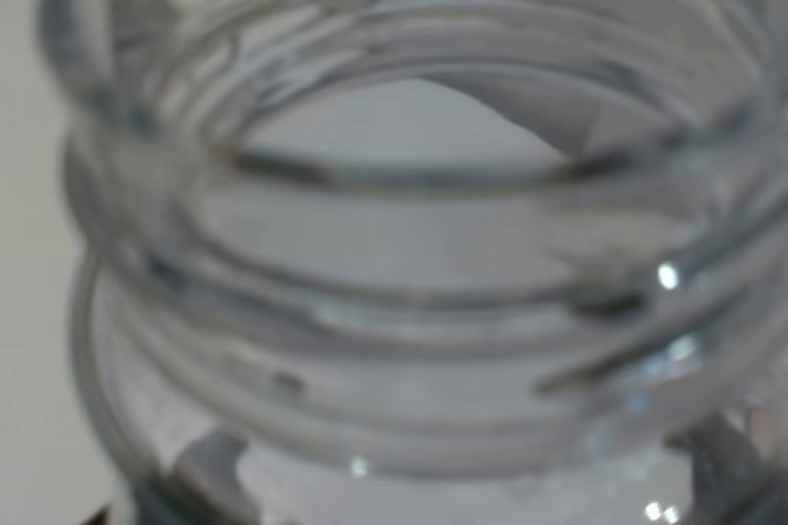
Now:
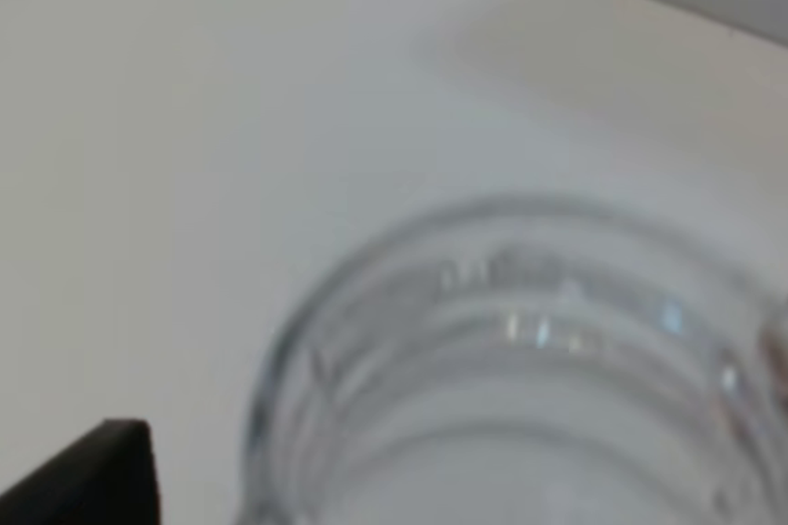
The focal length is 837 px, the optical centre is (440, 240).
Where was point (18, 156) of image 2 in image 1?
[41, 249]
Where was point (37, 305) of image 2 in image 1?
[51, 396]
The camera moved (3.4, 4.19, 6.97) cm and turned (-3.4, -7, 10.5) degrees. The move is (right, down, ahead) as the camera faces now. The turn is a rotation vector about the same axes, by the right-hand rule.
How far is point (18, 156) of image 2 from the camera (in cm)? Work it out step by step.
In image 1: (41, 249)
Lens distortion: small
With the camera's turn undone = (41, 249) rotated by (3.4, 7, -10.5) degrees = (163, 260)
Disparity in x = 163 - 18 = 145 px
Pixels from centre = 163 - 440 = -277 px
Depth = (focal length · move right - pixels from centre · move ahead) / disparity = (837 · 3.4 - (-277) · 6.97) / 145 = (2845.8 - (-1930.69)) / 145 = 4776.49 / 145 = 32.9 cm
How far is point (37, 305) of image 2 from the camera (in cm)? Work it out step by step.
In image 1: (51, 396)
Lens distortion: small
With the camera's turn undone = (51, 396) rotated by (3.4, 7, -10.5) degrees = (200, 395)
Disparity in x = 200 - 37 = 163 px
Pixels from centre = 200 - 440 = -240 px
Depth = (focal length · move right - pixels from centre · move ahead) / disparity = (837 · 3.4 - (-240) · 6.97) / 163 = (2845.8 - (-1672.8)) / 163 = 4518.6 / 163 = 27.7 cm
